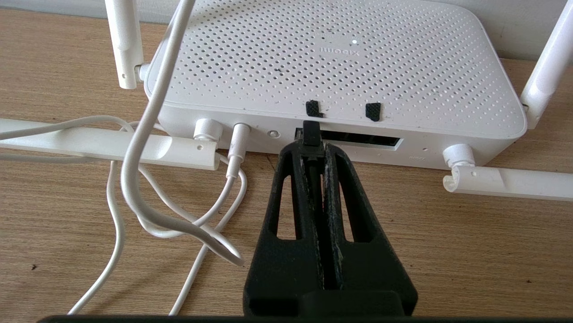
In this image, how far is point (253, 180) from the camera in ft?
0.546

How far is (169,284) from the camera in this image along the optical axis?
13.6 centimetres

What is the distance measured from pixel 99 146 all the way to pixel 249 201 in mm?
79

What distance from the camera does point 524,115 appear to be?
0.159m

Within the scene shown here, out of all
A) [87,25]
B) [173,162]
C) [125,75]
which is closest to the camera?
[173,162]

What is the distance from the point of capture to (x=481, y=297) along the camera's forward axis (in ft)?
0.465

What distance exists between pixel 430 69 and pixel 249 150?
0.382 feet

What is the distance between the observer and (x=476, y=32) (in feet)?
0.616

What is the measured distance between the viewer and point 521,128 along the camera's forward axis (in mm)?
153

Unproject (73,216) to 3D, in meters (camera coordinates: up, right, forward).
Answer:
(-0.026, -0.111, 0.149)

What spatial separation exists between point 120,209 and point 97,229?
0.014 meters

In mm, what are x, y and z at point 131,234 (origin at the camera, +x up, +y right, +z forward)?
(-35, -79, 146)

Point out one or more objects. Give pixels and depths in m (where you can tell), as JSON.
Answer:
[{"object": "ethernet cable", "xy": [138, 143]}, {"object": "router", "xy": [340, 67], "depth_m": 0.165}]

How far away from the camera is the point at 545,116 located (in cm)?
20.7

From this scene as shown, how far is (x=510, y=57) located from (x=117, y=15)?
0.287 metres

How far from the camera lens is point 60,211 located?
14.9 cm

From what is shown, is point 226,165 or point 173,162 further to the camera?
point 226,165

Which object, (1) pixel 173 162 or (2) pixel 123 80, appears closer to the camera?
(1) pixel 173 162
